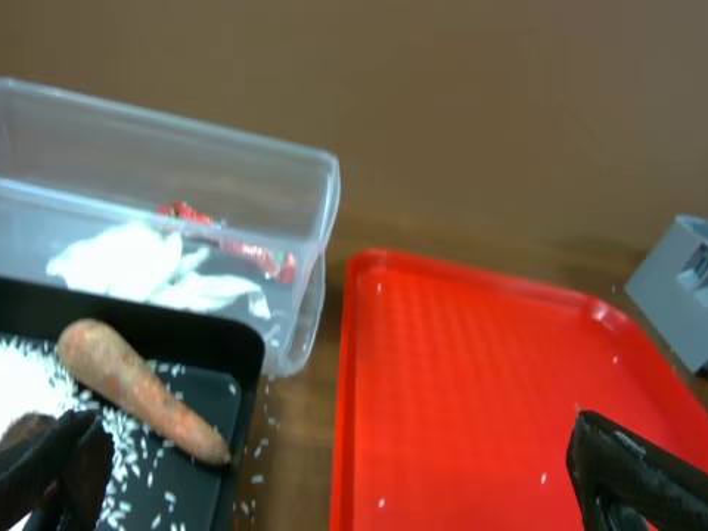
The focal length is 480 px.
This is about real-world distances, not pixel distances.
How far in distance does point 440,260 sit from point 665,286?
9.65 inches

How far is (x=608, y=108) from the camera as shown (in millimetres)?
564

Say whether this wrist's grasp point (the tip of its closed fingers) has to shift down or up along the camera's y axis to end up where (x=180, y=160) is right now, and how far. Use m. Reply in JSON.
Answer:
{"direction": "up", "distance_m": 0.131}

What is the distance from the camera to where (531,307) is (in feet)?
1.62

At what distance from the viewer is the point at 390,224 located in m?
0.59

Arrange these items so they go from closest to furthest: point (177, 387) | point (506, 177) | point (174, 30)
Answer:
point (177, 387), point (174, 30), point (506, 177)

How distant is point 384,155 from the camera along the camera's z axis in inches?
23.25

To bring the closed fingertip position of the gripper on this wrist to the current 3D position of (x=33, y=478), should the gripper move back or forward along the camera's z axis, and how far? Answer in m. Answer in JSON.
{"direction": "back", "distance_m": 0.023}

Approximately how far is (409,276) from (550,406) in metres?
0.18

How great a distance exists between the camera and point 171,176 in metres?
0.44

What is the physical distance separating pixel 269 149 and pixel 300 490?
28.5 cm

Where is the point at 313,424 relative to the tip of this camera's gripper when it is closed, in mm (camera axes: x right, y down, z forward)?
(-22, 68, 211)

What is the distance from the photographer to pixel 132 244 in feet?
1.04

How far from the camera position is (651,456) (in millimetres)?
74

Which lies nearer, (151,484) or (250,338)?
(151,484)

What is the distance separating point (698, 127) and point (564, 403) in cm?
41.6

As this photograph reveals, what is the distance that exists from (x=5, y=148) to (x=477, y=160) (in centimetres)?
50.0

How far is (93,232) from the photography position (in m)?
0.29

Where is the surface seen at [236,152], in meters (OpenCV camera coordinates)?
(-0.106, -0.102, 0.429)

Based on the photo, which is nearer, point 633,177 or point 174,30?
point 174,30

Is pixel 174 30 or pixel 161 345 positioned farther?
pixel 174 30

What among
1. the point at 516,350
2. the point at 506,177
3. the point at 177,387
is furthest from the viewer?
the point at 506,177

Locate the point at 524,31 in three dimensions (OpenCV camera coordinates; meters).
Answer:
(0.185, -0.253, 0.522)

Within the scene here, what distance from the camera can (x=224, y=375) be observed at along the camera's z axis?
1.038ft

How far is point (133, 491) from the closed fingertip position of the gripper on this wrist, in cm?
19.6

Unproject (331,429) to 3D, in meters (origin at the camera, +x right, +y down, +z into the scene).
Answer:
(-0.015, 0.105, 0.305)

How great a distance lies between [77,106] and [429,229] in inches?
15.88
